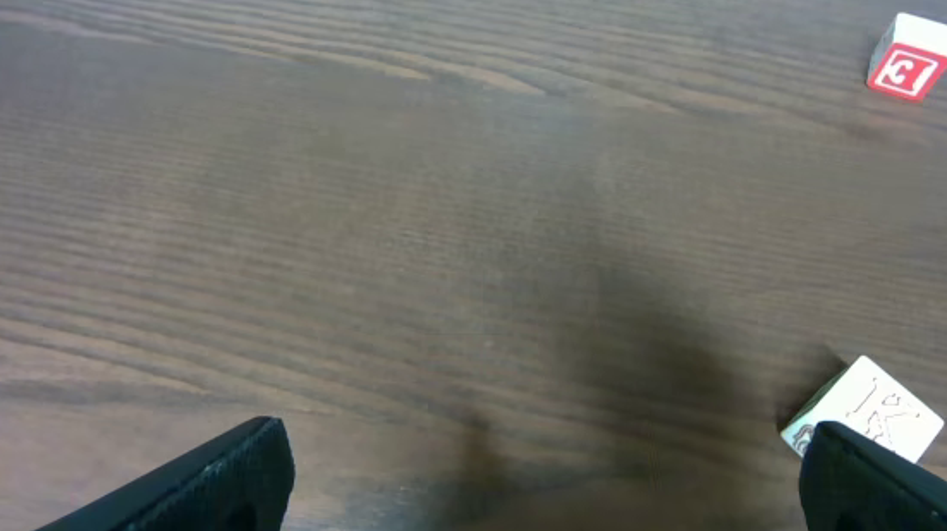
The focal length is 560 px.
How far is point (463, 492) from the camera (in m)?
0.18
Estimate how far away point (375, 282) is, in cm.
22.5
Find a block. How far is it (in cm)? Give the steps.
Pixel: (913, 52)
Opposite edges: (899, 97), (923, 18)
Span in the image = √((923 - 899)² + (97 - 18)²) = 83 px
Actual span ≈ 4.2 cm
Distance from the camera = focal length · actual span / span in the image = 560 · 4.2 / 83 = 28.3 cm
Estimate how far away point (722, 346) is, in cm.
21.7
